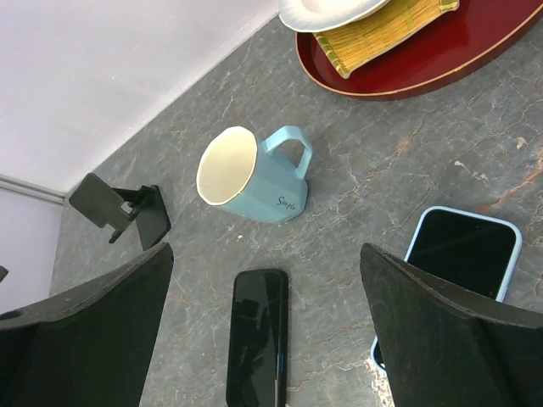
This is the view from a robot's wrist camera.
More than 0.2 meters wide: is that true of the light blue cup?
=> No
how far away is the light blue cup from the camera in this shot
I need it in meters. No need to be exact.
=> 0.33 meters
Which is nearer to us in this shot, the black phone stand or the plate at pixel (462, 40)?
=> The plate
